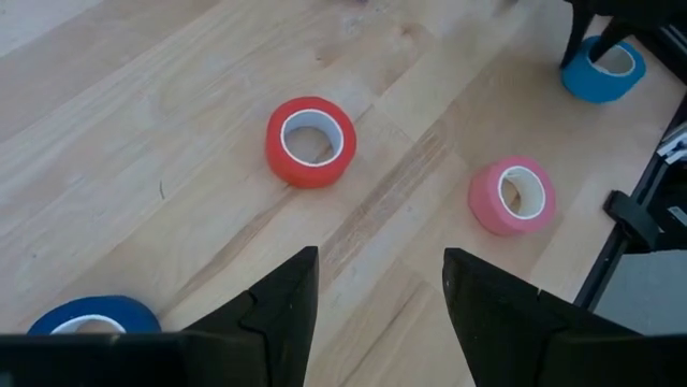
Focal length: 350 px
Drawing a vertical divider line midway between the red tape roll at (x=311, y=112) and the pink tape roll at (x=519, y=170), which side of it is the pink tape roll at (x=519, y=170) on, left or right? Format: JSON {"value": "right"}
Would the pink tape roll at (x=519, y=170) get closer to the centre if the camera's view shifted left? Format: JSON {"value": "no"}
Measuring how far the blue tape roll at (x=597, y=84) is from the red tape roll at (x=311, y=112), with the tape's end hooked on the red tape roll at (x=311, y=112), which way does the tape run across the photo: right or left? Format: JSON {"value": "right"}
